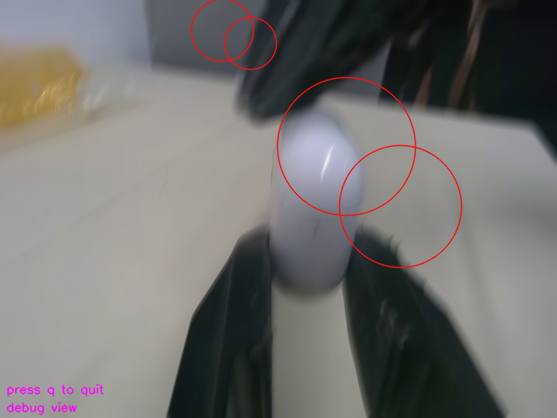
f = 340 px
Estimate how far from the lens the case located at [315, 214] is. 70 millimetres
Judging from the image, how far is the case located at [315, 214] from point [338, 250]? 11 millimetres
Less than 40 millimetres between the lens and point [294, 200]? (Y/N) N
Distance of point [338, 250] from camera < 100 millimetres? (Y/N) Y
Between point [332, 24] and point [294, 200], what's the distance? 38 millimetres
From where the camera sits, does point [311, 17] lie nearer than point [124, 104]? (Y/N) Y
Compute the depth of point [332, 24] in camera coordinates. 72 millimetres
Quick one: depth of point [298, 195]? 70 millimetres
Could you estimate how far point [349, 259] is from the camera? 80 millimetres
